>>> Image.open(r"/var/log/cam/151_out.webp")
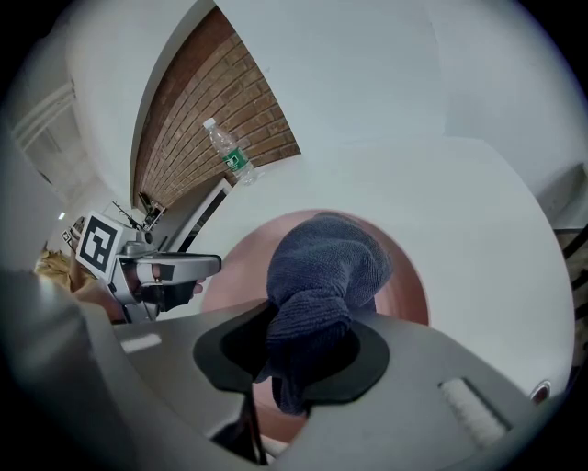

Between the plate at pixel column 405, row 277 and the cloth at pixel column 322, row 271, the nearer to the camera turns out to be the cloth.
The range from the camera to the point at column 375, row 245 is 0.10 m.
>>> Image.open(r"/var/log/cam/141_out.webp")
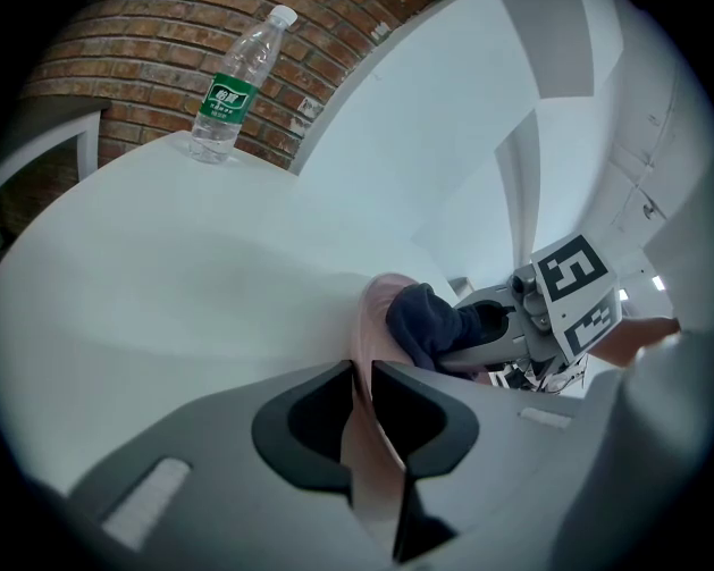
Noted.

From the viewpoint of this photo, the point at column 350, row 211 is 0.40 m away.
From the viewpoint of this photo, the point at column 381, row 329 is 0.17 m away.
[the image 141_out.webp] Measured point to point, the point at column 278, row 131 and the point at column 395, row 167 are 0.35 m apart.
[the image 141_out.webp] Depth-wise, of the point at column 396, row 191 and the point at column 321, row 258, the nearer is the point at column 321, row 258.
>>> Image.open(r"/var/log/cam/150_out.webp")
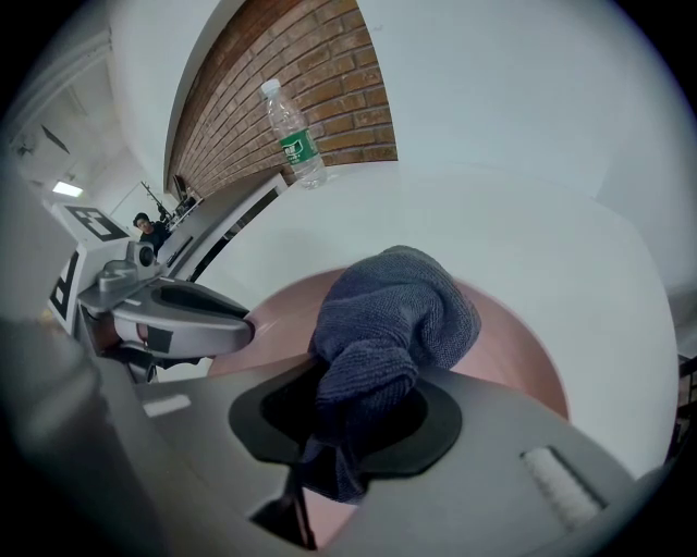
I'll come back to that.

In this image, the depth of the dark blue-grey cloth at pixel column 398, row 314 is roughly 0.08 m.
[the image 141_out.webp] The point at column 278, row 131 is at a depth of 0.36 m.
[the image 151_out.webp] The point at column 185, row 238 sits 0.65 m from the camera.
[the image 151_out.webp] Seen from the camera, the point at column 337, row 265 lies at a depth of 0.08 m.
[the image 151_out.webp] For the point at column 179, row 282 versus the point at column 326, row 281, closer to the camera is the point at column 326, row 281.
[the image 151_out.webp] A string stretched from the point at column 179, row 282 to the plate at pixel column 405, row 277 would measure 0.24 m.
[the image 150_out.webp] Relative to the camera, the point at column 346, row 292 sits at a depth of 0.10 m.
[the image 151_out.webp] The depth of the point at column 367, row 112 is 0.26 m.
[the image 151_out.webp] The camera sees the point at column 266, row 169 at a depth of 0.46 m.
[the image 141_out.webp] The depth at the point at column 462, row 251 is 1.15 m.
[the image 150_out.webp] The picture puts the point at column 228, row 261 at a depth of 0.27 m.
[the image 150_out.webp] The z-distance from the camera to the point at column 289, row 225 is 0.27 m.
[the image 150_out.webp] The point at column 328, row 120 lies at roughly 0.46 m from the camera.
